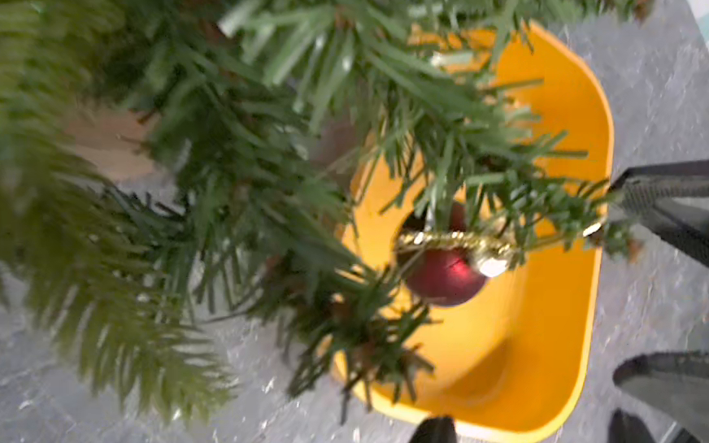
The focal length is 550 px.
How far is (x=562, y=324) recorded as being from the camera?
0.34 m

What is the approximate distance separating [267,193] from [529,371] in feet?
0.92

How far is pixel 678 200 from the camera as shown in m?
0.14

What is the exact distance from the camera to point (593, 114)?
0.37 m

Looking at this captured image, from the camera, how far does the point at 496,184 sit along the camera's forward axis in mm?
104

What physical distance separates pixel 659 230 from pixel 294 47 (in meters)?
0.12

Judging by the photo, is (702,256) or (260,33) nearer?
(260,33)

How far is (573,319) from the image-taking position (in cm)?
32.9

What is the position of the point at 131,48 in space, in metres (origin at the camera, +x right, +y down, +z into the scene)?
(-0.044, -0.035, 0.133)

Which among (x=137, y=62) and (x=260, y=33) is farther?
(x=137, y=62)

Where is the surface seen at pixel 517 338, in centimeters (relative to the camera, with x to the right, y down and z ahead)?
(11.2, 7.6, 36.5)

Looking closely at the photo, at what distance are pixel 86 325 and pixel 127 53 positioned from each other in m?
0.05

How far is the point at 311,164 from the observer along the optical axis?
0.368 ft

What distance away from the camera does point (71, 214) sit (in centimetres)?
12.8

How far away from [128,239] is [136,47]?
37 mm

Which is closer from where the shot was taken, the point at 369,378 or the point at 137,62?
the point at 369,378

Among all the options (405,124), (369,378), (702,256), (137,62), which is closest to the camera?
(369,378)

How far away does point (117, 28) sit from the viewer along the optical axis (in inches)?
5.33

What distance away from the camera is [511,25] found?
0.358 feet

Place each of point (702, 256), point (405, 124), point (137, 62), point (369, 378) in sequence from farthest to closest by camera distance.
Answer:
point (702, 256) > point (137, 62) > point (405, 124) > point (369, 378)

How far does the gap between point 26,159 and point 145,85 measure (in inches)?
0.95

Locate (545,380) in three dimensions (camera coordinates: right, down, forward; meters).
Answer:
(0.119, 0.094, 0.328)

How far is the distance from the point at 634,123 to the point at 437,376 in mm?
302
